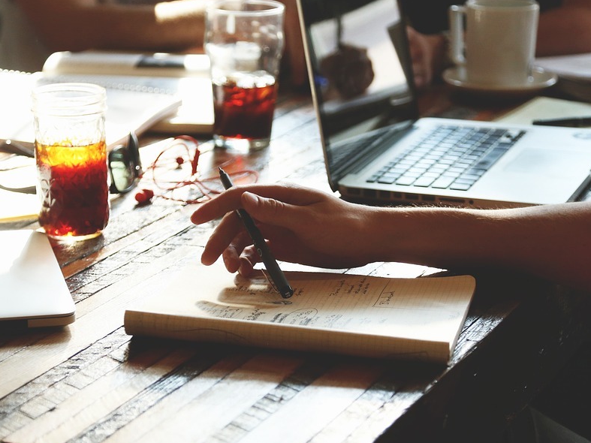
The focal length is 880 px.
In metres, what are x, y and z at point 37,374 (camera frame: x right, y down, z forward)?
(-0.21, 0.12, 0.71)

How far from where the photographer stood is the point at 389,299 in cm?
80

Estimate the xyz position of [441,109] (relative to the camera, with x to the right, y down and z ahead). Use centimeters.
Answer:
(26, -20, 159)

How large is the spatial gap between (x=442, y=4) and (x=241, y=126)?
1.16m

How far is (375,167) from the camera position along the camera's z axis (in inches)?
48.1

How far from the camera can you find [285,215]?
2.84ft

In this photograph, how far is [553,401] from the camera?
1.44 metres

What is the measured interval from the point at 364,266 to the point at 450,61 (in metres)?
1.03

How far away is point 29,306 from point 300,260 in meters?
0.27

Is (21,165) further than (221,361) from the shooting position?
Yes

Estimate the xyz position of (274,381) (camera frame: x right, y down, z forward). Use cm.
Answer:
(-2, 13, 69)

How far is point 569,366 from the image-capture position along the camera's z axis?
4.83 ft

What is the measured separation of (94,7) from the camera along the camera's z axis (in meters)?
2.10

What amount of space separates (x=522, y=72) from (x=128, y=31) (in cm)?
90

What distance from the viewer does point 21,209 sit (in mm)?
1055

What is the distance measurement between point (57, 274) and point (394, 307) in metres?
0.34

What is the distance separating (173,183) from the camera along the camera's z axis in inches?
47.9

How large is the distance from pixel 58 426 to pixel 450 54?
133 cm

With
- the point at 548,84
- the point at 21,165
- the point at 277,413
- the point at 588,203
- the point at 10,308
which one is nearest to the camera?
the point at 277,413

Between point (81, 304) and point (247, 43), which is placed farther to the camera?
point (247, 43)

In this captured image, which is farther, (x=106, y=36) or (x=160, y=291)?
(x=106, y=36)

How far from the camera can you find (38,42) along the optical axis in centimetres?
224

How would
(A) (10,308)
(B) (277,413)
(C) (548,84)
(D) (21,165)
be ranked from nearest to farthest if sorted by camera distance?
(B) (277,413)
(A) (10,308)
(D) (21,165)
(C) (548,84)
